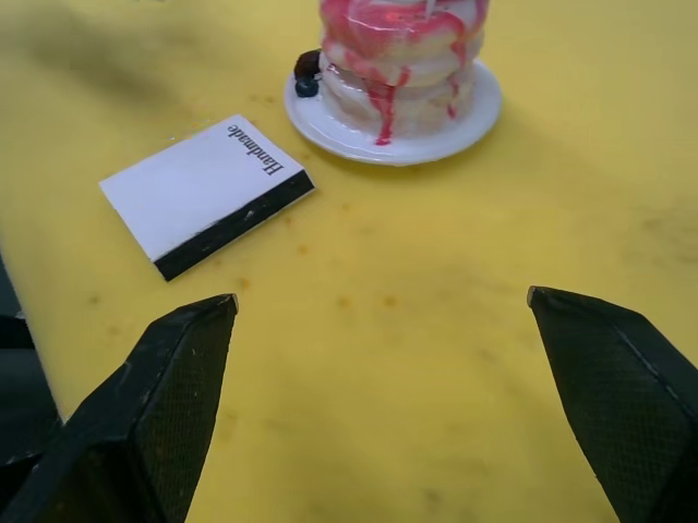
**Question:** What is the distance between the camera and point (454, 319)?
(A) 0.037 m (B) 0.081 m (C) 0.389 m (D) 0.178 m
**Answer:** (D) 0.178 m

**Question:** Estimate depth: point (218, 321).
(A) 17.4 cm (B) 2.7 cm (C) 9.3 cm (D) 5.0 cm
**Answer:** (C) 9.3 cm

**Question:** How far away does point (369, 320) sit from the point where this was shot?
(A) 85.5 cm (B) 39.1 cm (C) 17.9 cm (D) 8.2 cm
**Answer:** (C) 17.9 cm

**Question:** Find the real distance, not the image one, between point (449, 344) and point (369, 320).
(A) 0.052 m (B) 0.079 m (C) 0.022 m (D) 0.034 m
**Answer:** (D) 0.034 m

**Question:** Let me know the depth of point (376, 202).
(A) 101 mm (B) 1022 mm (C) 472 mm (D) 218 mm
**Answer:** (D) 218 mm

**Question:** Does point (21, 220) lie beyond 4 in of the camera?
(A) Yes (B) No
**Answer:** (A) Yes

